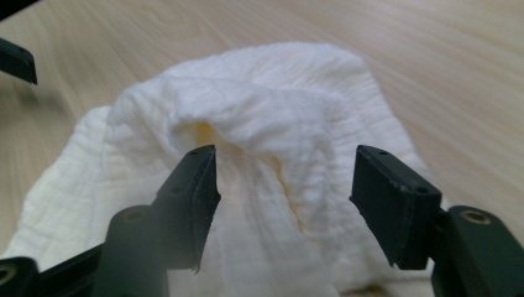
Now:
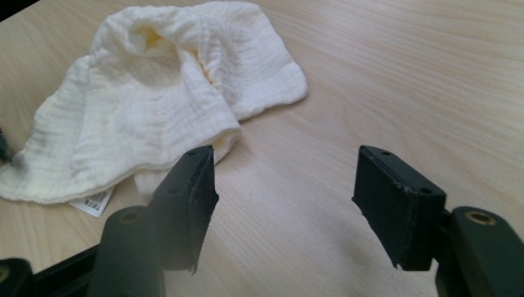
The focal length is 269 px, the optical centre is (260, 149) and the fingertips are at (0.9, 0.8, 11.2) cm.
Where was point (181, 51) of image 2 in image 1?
[253, 160]
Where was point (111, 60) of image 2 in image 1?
[137, 143]
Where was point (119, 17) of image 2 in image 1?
[154, 94]
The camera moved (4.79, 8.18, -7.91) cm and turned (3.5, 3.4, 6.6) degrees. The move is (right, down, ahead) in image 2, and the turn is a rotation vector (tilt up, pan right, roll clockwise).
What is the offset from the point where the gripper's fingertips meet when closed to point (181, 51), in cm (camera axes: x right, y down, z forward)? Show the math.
Same point in image 1: (253, 160)
Lens distortion: small
Corrected for the turn = (253, 160) rotated by (-3.5, -3.4, -6.6) degrees = (239, 178)
Parallax in y = 178 − 51 = 127 px
Pixels from centre = 178 − 149 = 29 px
Depth = (focal length × move down − pixels from centre × move ahead) ÷ parallax = (269 × 8.18 − 29 × (-7.91)) ÷ 127 = (2200.42 − (-229.39)) ÷ 127 = 2429.81 ÷ 127 = 19.1 cm
Right of the camera = (x − centre x) × depth ÷ focal length = (181 − 260) × 19.1 ÷ 269 = -5.6 cm
Down from the camera = (y − centre y) × depth ÷ focal length = (51 − 149) × 19.1 ÷ 269 = -7.0 cm
Offset = (right, down, depth) − fingertips = (-5.6, -7.0, 19.1) − (0.9, 0.8, 11.2) = (-6.5, -7.8, 7.9) cm
Would closing now pinch that exact spot? no
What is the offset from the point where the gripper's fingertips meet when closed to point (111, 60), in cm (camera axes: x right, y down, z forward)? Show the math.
Same point in image 1: (137, 143)
Lens distortion: small
Corrected for the turn = (137, 143) rotated by (-3.5, -3.4, -6.6) degrees = (118, 175)
Parallax in y = 175 − 60 = 115 px
Pixels from centre = 175 − 149 = 26 px
Depth = (focal length × move down − pixels from centre × move ahead) ÷ parallax = (269 × 8.18 − 26 × (-7.91)) ÷ 115 = (2200.42 − (-205.66)) ÷ 115 = 2406.08 ÷ 115 = 20.9 cm
Right of the camera = (x − centre x) × depth ÷ focal length = (111 − 260) × 20.9 ÷ 269 = -11.6 cm
Down from the camera = (y − centre y) × depth ÷ focal length = (60 − 149) × 20.9 ÷ 269 = -6.9 cm
Offset = (right, down, depth) − fingertips = (-11.6, -6.9, 20.9) − (0.9, 0.8, 11.2) = (-12.5, -7.7, 9.7) cm
Would closing now pinch that exact spot? no
